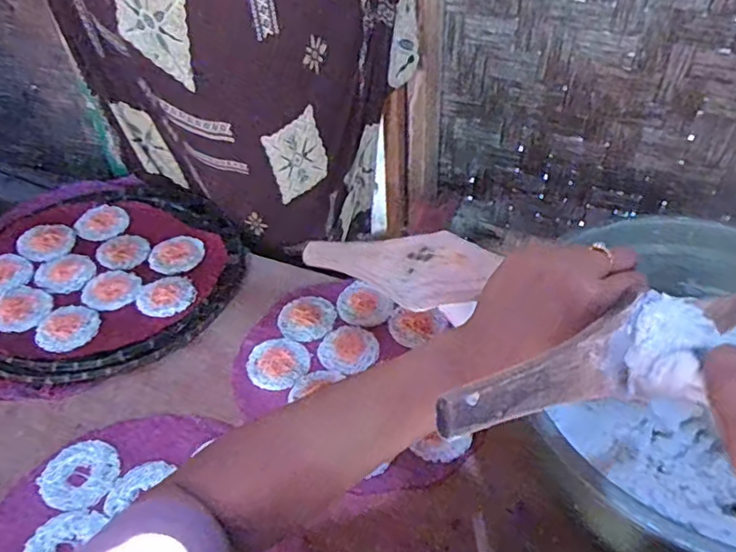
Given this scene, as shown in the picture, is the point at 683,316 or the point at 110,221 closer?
the point at 683,316

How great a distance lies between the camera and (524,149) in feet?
2.798

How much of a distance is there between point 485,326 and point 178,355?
0.527m

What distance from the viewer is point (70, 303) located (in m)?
0.817

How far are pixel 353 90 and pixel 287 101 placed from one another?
0.354ft

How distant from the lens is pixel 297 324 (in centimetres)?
81.9

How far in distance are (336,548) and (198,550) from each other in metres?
0.305

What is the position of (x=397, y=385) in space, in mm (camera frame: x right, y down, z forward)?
(19, 70, 378)

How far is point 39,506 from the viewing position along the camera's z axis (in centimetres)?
63.2

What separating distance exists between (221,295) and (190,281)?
0.170 feet

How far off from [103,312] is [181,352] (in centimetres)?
13.2

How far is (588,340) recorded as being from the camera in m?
0.302

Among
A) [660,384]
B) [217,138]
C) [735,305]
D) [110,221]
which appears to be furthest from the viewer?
[110,221]

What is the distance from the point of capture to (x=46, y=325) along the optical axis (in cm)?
78.4

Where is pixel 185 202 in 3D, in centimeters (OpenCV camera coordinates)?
(-31.1, -12.5, 100.3)

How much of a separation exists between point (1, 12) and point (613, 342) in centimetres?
123.9

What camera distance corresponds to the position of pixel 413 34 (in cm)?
68.9

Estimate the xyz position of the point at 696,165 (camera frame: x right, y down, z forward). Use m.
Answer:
(0.429, -0.144, 0.760)

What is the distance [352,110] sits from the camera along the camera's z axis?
752mm

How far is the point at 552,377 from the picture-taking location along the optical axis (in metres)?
0.285

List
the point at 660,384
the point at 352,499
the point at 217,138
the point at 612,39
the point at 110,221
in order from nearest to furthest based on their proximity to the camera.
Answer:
the point at 660,384
the point at 352,499
the point at 612,39
the point at 217,138
the point at 110,221

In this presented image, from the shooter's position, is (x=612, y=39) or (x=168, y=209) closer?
(x=612, y=39)

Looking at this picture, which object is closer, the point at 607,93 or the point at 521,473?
the point at 521,473
